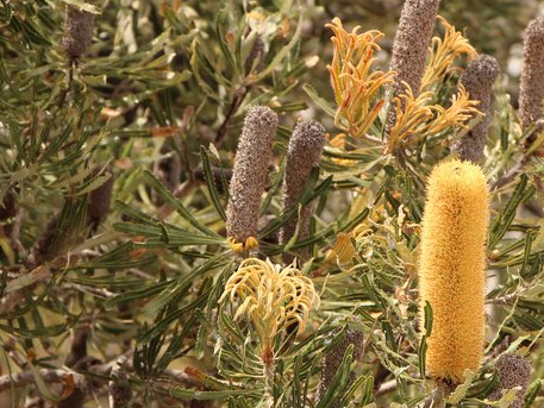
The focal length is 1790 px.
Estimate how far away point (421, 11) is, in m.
1.291
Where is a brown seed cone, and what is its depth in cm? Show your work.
Location: (250, 174)
Opposite edges: (238, 242), (263, 106)
Span in pixels = sqrt((263 - 238)**2 + (242 - 106)**2) = 138 px
Real span ~ 9.7 cm
Distance = focal length * real span / span in pixels = 1790 * 9.7 / 138 = 125.8 cm
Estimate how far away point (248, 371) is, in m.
1.231
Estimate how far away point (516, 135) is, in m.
1.388
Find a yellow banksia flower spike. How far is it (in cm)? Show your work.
Location: (454, 267)
Opposite edges: (454, 381), (456, 159)
Span in pixels = sqrt((456 - 454)**2 + (381 - 159)**2) = 222 px
Real span ~ 14.4 cm
Distance = focal length * real span / span in pixels = 1790 * 14.4 / 222 = 116.1 cm
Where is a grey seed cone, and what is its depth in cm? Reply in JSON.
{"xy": [412, 44], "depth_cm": 130.0}
